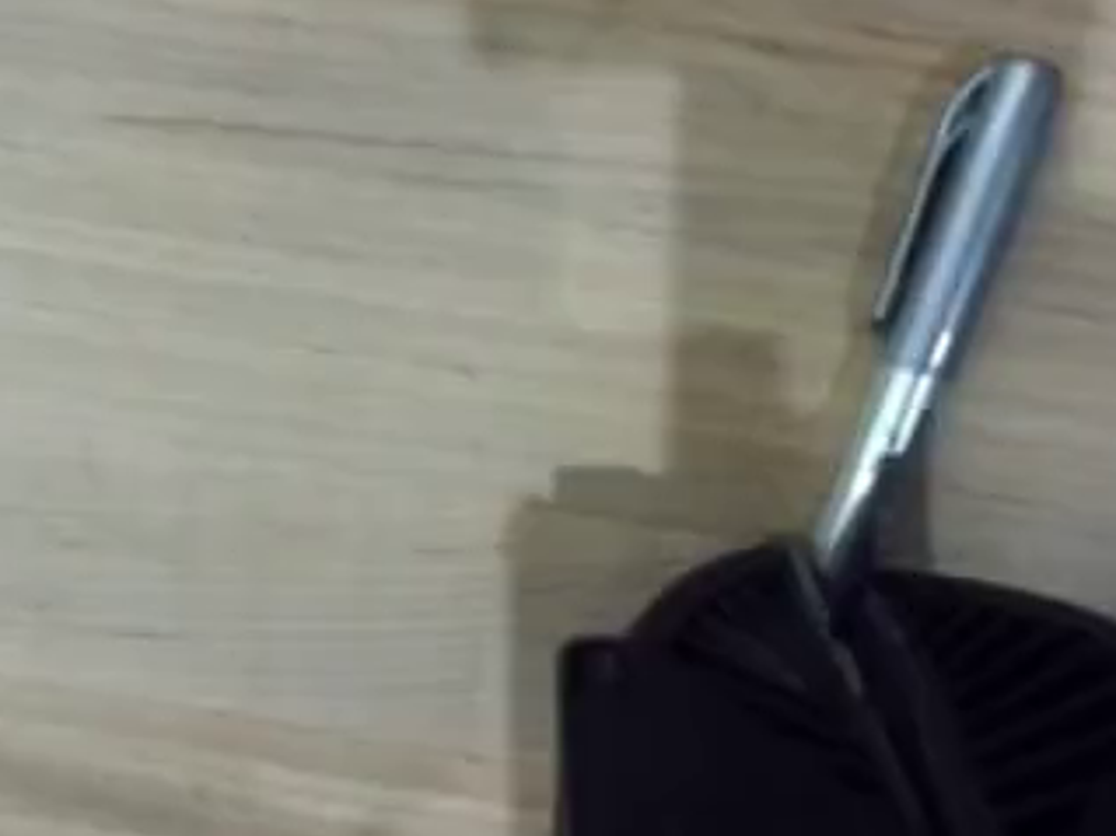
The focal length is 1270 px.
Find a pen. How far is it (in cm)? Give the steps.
Pixel: (928, 299)
Endpoints: (881, 291), (967, 329)
Size in the image = sqrt((967 - 881)^2 + (329 - 291)^2) = 94 px
Physical size: about 1.4 cm
Depth = focal length * physical size / size in the image = 1270 * 1.4 / 94 = 18.9 cm
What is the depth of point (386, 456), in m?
0.204
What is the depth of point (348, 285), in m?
0.196
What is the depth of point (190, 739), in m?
0.217
